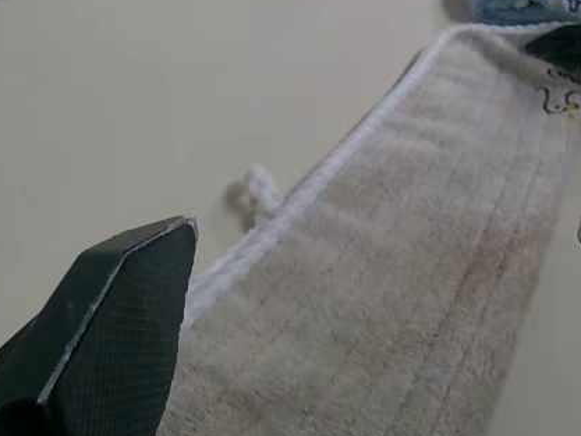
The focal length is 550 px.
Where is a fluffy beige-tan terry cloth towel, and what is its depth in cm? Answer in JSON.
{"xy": [349, 337], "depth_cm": 19.0}
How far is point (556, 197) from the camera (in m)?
0.270
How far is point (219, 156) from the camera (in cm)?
26.8
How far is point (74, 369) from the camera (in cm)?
6.0
